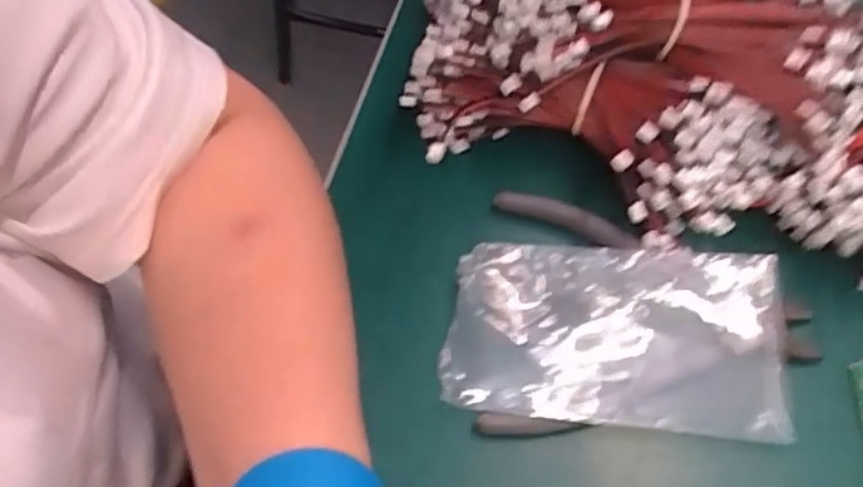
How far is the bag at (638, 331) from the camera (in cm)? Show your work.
Edge pixels: (448, 327), (782, 349)
True span ≈ 14.4 cm
Span in pixels = √((782 − 448)² + (349 − 327)²) = 335 px
Focal length ≈ 730 px
Depth = focal length × true span ÷ span in pixels = 730 × 14.4 ÷ 335 = 31.4 cm
